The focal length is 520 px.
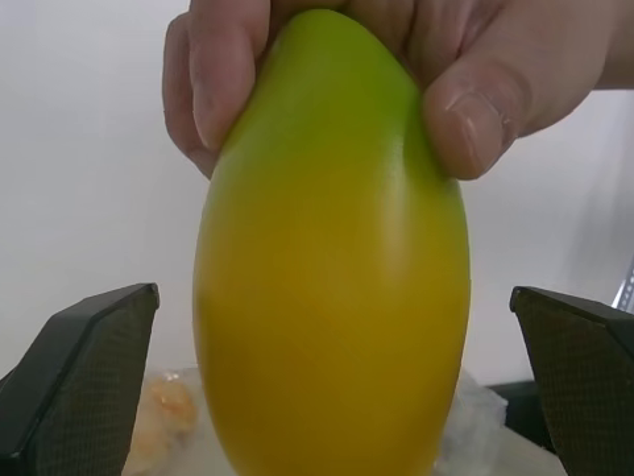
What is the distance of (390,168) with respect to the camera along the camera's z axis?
9.7 centimetres

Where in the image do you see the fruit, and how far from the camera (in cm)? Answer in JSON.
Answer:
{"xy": [330, 297], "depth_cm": 8.8}

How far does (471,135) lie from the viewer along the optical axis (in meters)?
0.099

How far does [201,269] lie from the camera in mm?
105

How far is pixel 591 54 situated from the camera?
0.430 ft

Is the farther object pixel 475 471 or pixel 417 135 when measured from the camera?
pixel 475 471

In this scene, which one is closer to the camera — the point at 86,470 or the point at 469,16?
the point at 86,470

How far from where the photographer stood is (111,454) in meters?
0.076

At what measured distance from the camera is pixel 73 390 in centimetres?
6.4

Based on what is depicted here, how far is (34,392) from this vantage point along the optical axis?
60mm

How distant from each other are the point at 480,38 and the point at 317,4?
0.131 feet

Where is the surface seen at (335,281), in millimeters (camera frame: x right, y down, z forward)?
(3, 7, 88)

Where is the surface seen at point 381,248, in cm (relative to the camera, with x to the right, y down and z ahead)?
(1.1, 0.2, 9.0)

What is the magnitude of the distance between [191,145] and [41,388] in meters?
0.094

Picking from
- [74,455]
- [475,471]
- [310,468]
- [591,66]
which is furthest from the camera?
[475,471]

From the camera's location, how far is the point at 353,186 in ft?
0.307

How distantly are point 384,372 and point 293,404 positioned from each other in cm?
1.7

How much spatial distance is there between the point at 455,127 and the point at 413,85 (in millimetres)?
21
